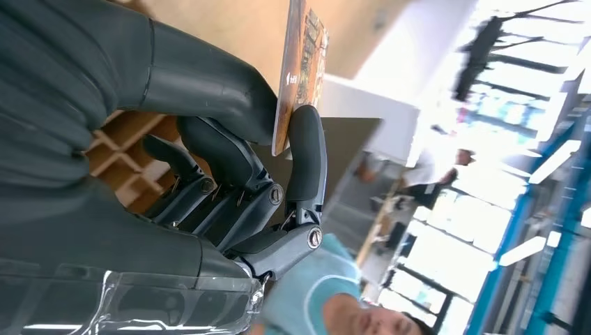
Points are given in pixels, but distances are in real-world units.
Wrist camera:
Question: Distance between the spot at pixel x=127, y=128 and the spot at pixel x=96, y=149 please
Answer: 2.9 centimetres.

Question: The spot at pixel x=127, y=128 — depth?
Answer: 25.6 centimetres.

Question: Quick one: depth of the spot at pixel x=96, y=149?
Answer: 24.5 centimetres.

